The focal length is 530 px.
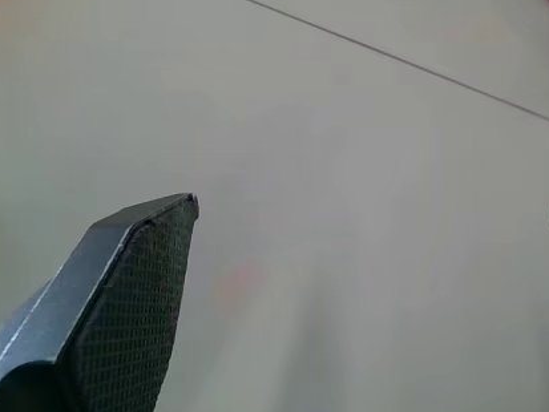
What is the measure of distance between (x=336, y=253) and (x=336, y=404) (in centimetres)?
5.6

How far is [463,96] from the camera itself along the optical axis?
0.929 ft

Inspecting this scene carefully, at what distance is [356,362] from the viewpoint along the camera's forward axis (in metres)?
0.169

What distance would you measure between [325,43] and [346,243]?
0.457 ft

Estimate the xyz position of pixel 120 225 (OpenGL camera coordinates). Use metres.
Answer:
(-0.022, -0.003, -0.079)

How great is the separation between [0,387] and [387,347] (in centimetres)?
13.8

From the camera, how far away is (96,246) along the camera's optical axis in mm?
74

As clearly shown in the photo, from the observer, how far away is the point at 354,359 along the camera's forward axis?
0.170m

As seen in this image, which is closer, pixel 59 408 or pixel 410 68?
pixel 59 408

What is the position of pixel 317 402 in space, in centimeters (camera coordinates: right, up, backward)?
(1.3, -5.9, -15.9)

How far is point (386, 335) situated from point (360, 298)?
16mm

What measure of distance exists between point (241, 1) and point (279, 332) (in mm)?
205

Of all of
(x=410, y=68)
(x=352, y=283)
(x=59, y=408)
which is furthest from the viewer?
(x=410, y=68)

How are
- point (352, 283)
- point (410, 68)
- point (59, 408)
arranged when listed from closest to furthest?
point (59, 408) → point (352, 283) → point (410, 68)

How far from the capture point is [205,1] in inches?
11.55

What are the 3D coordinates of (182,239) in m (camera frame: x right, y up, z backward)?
(-0.016, -0.006, -0.097)

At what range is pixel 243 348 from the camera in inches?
6.51

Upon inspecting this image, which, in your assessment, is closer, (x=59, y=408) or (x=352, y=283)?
(x=59, y=408)

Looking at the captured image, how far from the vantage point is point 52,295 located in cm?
6.6

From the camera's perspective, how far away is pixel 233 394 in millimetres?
155

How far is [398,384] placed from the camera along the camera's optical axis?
0.166 meters
